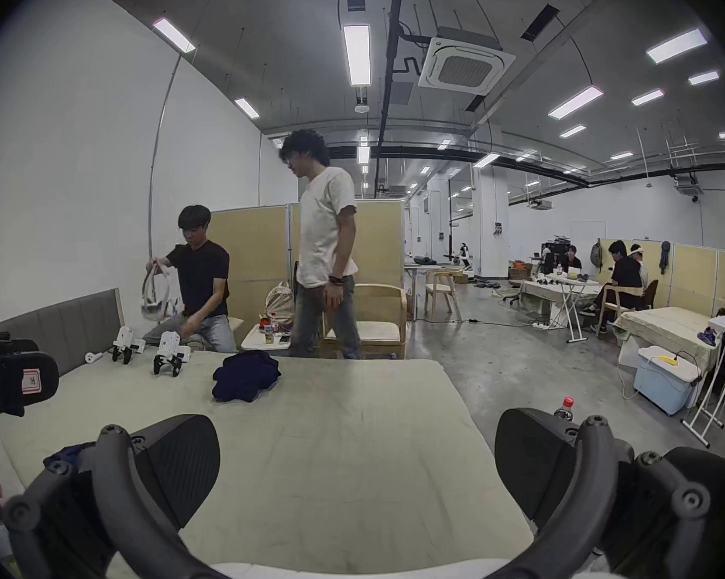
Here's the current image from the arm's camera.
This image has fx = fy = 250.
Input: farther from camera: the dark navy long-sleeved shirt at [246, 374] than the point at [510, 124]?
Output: nope
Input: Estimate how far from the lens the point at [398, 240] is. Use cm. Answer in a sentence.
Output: The point at [398, 240] appears at a camera distance of 205 centimetres.
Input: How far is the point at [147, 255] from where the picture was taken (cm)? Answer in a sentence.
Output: Along the camera's viewing axis, the point at [147, 255] is 148 centimetres out.
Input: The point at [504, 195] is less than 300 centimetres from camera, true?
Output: nope
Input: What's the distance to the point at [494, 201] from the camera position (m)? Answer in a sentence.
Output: Relative to the camera, the point at [494, 201] sits at a depth of 6.79 metres.
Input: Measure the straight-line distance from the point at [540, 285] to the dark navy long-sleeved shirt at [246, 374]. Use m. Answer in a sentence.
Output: A straight line from the point at [540, 285] to the dark navy long-sleeved shirt at [246, 374] would be 4.09 metres long.
